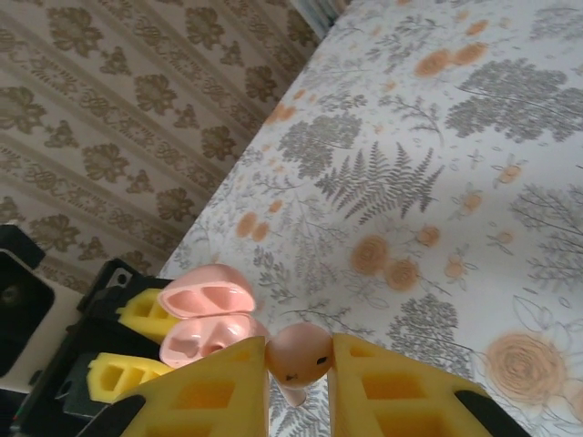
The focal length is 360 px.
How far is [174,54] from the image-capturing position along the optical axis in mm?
592

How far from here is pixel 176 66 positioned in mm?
599

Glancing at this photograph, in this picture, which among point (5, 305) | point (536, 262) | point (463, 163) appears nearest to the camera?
point (5, 305)

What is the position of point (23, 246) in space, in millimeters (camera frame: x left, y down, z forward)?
(124, 13, 161)

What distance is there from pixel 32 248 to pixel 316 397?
0.768ft

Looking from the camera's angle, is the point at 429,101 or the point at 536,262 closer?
the point at 536,262

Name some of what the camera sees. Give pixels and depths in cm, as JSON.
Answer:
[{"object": "earbud", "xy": [296, 355], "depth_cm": 8.0}]

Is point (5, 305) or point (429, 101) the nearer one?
point (5, 305)

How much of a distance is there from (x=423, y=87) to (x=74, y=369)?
1.310 feet

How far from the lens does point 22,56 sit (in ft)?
1.617

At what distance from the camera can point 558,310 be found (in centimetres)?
21.4

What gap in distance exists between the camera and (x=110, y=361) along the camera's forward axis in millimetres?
156

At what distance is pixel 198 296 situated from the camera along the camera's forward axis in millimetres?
149

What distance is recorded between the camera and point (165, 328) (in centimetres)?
16.7

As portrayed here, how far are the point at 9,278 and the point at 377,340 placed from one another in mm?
241

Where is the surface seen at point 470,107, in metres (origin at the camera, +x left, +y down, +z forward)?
(-0.167, -0.105, 0.335)

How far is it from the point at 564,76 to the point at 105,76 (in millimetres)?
589

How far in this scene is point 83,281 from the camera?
61.9cm
